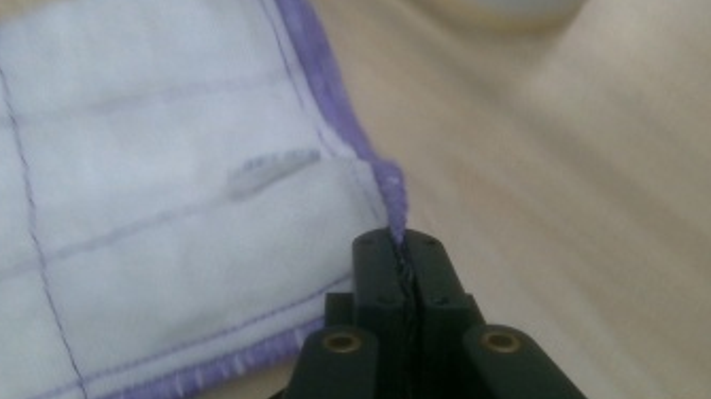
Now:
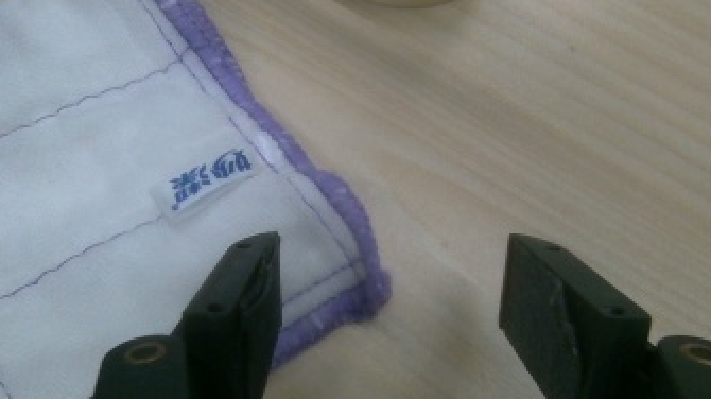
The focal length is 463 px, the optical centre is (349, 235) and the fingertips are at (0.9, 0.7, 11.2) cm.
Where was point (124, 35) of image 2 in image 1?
[244, 36]
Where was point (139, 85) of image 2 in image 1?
[244, 83]
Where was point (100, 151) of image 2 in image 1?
[196, 133]
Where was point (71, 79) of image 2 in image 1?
[187, 67]
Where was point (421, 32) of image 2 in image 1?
[505, 61]
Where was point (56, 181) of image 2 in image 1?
[151, 152]
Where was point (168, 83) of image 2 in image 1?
[270, 86]
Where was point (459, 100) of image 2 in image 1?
[531, 126]
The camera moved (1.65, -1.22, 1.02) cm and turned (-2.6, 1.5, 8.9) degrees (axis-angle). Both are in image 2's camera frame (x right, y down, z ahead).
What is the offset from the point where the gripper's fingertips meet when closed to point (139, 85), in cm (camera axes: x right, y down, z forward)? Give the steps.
Match in image 1: (244, 83)
Lens distortion: small
Corrected for the turn = (244, 83) rotated by (2.6, -1.5, -8.9) degrees = (205, 78)
Parallax in x = 205 - 139 = 66 px
Pixels from centre = 205 - 349 = -144 px
Depth = (focal length * move right - pixels from centre * move ahead) / parallax = (463 * 1.65 - (-144) * 1.02) / 66 = (763.95 - (-146.88)) / 66 = 910.83 / 66 = 13.8 cm
Right of the camera = (x - centre x) * depth / focal length = (139 - 349) * 13.8 / 463 = -6.3 cm
Down from the camera = (y - centre y) * depth / focal length = (85 - 235) * 13.8 / 463 = -4.5 cm
Offset = (right, down, depth) - fingertips = (-6.3, -4.5, 13.8) - (0.9, 0.7, 11.2) = (-7.2, -5.2, 2.6) cm
Between the fingers? no
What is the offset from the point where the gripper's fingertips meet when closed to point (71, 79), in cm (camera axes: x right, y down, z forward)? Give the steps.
Match in image 1: (187, 67)
Lens distortion: small
Corrected for the turn = (187, 67) rotated by (2.6, -1.5, -8.9) degrees = (144, 70)
Parallax in x = 144 - 71 = 73 px
Pixels from centre = 144 - 349 = -205 px
Depth = (focal length * move right - pixels from centre * move ahead) / parallax = (463 * 1.65 - (-205) * 1.02) / 73 = (763.95 - (-209.1)) / 73 = 973.05 / 73 = 13.3 cm
Right of the camera = (x - centre x) * depth / focal length = (71 - 349) * 13.3 / 463 = -8.0 cm
Down from the camera = (y - centre y) * depth / focal length = (79 - 235) * 13.3 / 463 = -4.5 cm
Offset = (right, down, depth) - fingertips = (-8.0, -4.5, 13.3) - (0.9, 0.7, 11.2) = (-8.9, -5.2, 2.1) cm
Between the fingers? no
